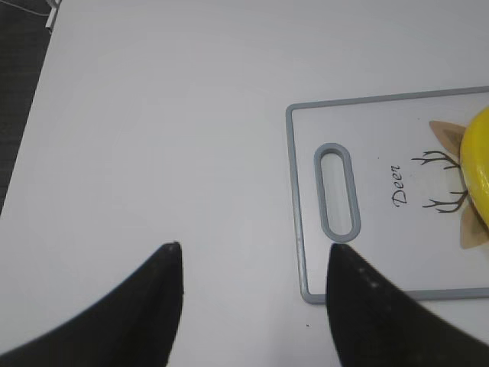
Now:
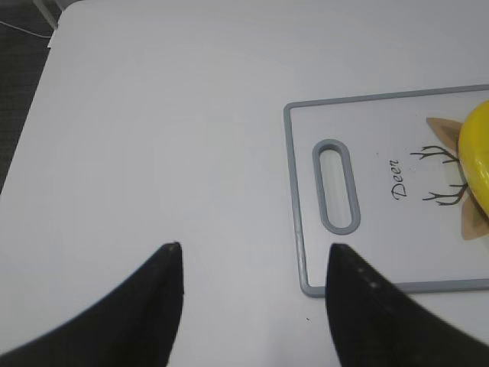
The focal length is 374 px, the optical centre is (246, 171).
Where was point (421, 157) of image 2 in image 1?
[422, 162]
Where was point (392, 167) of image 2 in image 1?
[393, 173]
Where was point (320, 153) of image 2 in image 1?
[322, 157]
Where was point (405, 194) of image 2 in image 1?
[405, 201]
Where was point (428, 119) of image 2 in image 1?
[431, 123]
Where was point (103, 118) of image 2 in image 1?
[104, 119]
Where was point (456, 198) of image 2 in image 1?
[456, 205]
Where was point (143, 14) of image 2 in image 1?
[141, 6]
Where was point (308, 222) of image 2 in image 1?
[308, 228]
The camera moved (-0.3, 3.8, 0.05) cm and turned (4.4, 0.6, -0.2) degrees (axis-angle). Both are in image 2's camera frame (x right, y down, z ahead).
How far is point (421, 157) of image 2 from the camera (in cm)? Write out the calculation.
Same point in image 1: (422, 162)
Lens distortion: small
Corrected for the turn = (422, 162) rotated by (-4.4, -0.6, 0.2) degrees = (417, 191)
Shift in y = 191 − 157 = 34 px
Pixels from centre = 191 − 171 = 20 px
Depth = (focal length × move down − pixels from centre × move ahead) / shift = (374 × 3.8 − 20 × 0.05) / 34 = (1421.2 − 1) / 34 = 1420.2 / 34 = 41.8 cm
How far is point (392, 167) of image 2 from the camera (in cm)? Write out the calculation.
Same point in image 1: (393, 173)
Lens distortion: small
Corrected for the turn = (393, 173) rotated by (-4.4, -0.6, 0.2) degrees = (389, 202)
Shift in y = 202 − 167 = 35 px
Pixels from centre = 202 − 171 = 31 px
Depth = (focal length × move down − pixels from centre × move ahead) / shift = (374 × 3.8 − 31 × 0.05) / 35 = (1421.2 − 1.55) / 35 = 1419.65 / 35 = 40.6 cm
